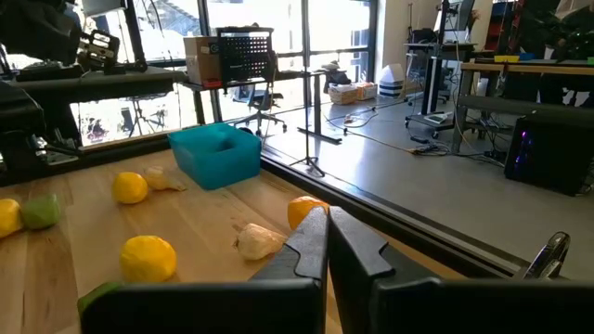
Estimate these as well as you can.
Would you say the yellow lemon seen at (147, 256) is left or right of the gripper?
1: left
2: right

1: left

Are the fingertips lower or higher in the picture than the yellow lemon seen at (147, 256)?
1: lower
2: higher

2: higher

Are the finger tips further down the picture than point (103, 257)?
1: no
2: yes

1: no

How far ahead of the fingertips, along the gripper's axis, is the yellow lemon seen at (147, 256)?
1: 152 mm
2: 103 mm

1: 152 mm

